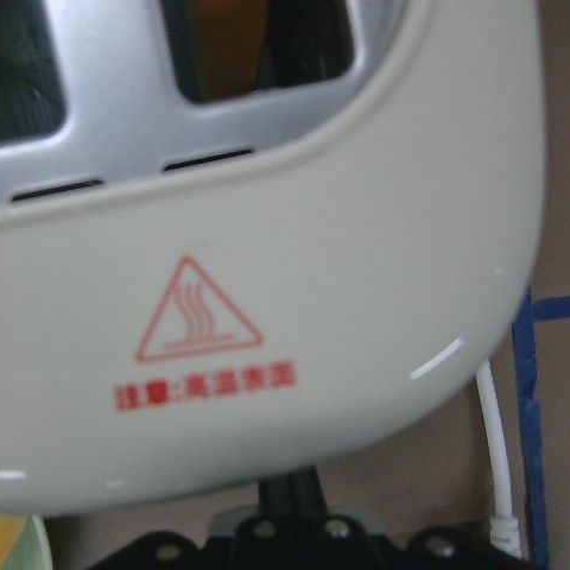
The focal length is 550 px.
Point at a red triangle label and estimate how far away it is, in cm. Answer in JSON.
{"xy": [197, 321], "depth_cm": 7.7}
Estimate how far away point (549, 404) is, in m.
0.247
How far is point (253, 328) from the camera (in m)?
0.077
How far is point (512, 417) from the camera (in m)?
0.247
